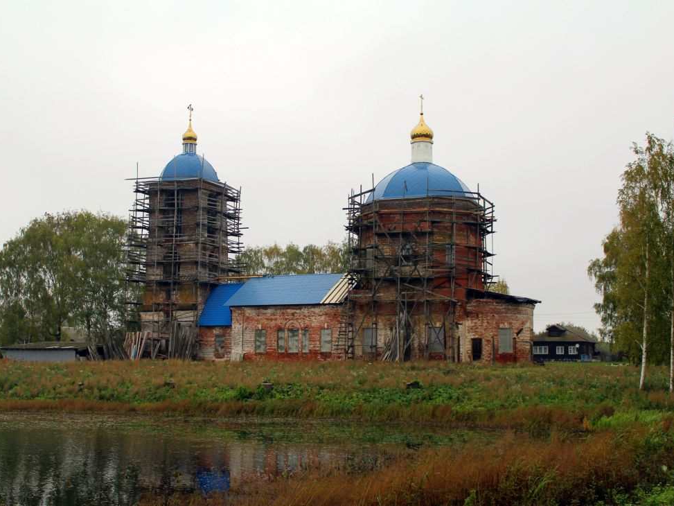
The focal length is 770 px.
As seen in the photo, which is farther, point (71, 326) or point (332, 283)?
point (71, 326)

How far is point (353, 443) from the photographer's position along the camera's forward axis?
62.8ft

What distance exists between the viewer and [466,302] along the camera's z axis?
38085 millimetres

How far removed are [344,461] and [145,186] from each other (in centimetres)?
3430

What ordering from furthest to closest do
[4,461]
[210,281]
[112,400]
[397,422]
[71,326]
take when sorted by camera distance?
[71,326]
[210,281]
[112,400]
[397,422]
[4,461]

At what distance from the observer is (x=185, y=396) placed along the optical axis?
27.6 m

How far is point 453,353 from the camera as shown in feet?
123

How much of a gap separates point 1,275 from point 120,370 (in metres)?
24.3

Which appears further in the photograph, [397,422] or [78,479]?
[397,422]

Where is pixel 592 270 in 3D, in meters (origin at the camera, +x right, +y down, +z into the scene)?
(15.78, 1.09, 47.21)

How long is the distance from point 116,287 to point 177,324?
38.6 ft

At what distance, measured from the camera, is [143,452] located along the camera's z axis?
59.7 ft

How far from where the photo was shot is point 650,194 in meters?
25.8

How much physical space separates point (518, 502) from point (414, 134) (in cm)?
3301

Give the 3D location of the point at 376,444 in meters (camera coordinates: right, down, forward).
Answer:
(0.98, 4.76, 19.06)

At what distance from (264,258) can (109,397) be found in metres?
38.6

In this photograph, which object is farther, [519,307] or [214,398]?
[519,307]

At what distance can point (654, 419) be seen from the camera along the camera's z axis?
19792 mm

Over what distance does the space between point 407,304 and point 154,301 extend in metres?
15.9

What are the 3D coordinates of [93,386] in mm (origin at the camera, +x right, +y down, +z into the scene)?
(-9324, 5100, 29372)

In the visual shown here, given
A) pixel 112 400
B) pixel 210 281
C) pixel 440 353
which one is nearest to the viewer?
pixel 112 400

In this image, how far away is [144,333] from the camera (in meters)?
44.7

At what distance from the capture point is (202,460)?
1716cm
